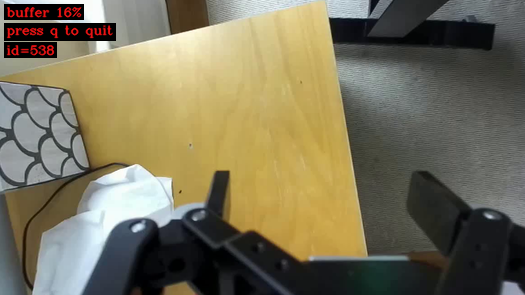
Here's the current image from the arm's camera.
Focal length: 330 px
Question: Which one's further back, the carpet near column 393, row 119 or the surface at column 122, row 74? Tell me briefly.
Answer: Looks like the carpet near column 393, row 119.

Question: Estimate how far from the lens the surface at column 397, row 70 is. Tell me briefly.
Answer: Estimated at 42.8 inches.

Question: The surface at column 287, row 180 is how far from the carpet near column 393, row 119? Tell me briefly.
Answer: Somewhere around 31.9 inches.

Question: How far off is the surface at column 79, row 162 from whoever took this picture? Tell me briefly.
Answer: 16.8 inches, roughly.

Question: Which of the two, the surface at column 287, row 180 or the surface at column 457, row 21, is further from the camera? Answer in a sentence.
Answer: I think the surface at column 457, row 21.

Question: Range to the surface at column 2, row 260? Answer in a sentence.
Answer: It's roughly 18.9 inches from the lens.

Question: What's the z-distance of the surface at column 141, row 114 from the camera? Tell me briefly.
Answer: Somewhere near 16.9 inches.

